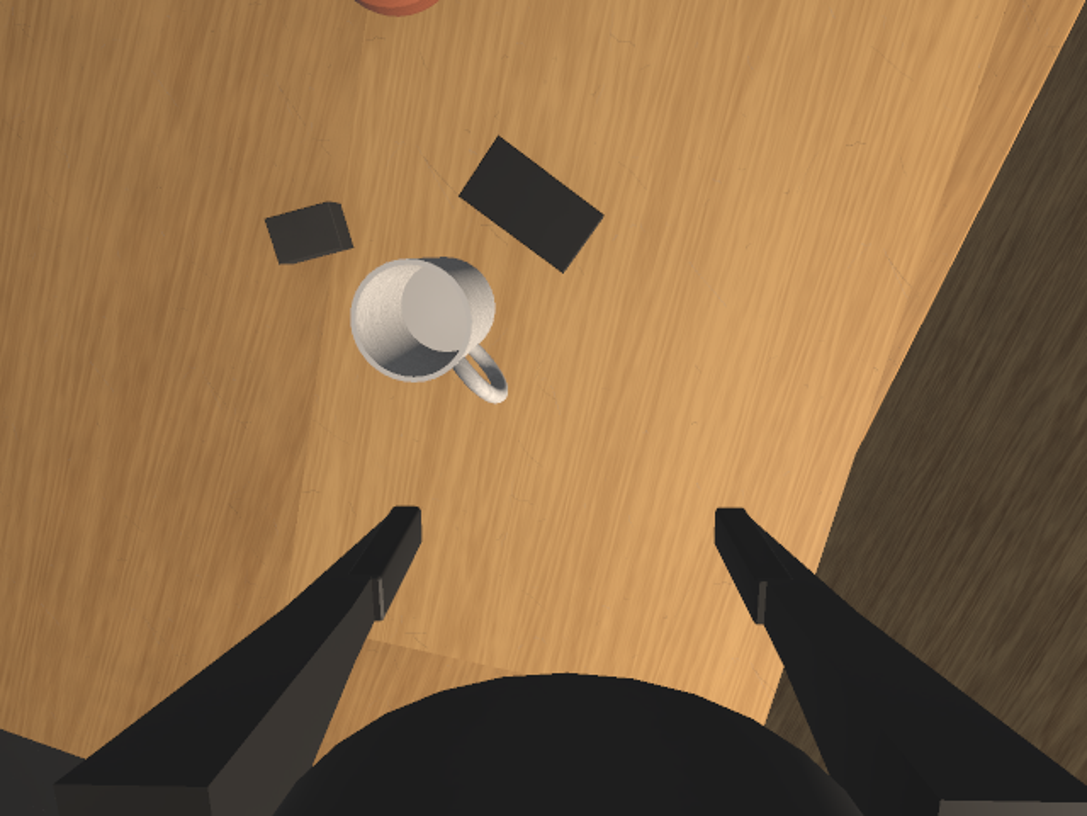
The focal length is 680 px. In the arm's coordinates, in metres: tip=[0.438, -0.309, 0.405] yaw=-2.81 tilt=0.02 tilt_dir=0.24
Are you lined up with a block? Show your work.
Block: pixel (309, 233)
Going straight down, the gripper lands at: (577, 337)
Gap right in the picture: about -0.175 m
Gap up in the picture: about 0.071 m
Picture right, in the arm's axes = (cos(yaw), sin(yaw)) = (cos(-2.81), sin(-2.81)) = (-0.946, -0.326)
Picture up, in the arm's axes = (-sin(yaw), cos(yaw)) = (0.326, -0.946)
Move = gap right * picture right + gap up * picture up = -0.175 * (-0.946, -0.326) + 0.071 * (0.326, -0.946) = (0.189, -0.010) m
Goal = tip + move = (0.438, -0.309) + (0.189, -0.010) = (0.627, -0.319) m
Length of the move = sqrt(0.189^2 + (-0.010)^2) = 0.189 m
Lined up (within 0.02 m)? 0.189 >= 0.02, so no
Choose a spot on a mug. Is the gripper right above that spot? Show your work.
Mug: pixel (427, 322)
Going straight down, the gripper lands at: (577, 337)
Gap right in the picture: about -0.104 m
Gap up in the picture: about 0.011 m
Picture right, in the arm's axes = (cos(yaw), sin(yaw)) = (cos(-2.81), sin(-2.81)) = (-0.946, -0.326)
Picture up, in the arm's axes = (-sin(yaw), cos(yaw)) = (0.326, -0.946)
Move = gap right * picture right + gap up * picture up = -0.104 * (-0.946, -0.326) + 0.011 * (0.326, -0.946) = (0.102, 0.023) m
Goal = tip + move = (0.438, -0.309) + (0.102, 0.023) = (0.540, -0.286) m
Length of the move = sqrt(0.102^2 + 0.023^2) = 0.105 m
Lined up (within 0.02 m)? 0.105 >= 0.02, so no
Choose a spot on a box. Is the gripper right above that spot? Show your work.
Box: pixel (530, 204)
Going straight down, the gripper lands at: (577, 337)
Gap right in the picture: about -0.027 m
Gap up in the picture: about 0.085 m
Picture right, in the arm's axes = (cos(yaw), sin(yaw)) = (cos(-2.81), sin(-2.81)) = (-0.946, -0.326)
Picture up, in the arm's axes = (-sin(yaw), cos(yaw)) = (0.326, -0.946)
Move = gap right * picture right + gap up * picture up = -0.027 * (-0.946, -0.326) + 0.085 * (0.326, -0.946) = (0.053, -0.072) m
Goal = tip + move = (0.438, -0.309) + (0.053, -0.072) = (0.491, -0.381) m
Length of the move = sqrt(0.053^2 + (-0.072)^2) = 0.089 m
Lined up (within 0.02 m)? 0.089 >= 0.02, so no
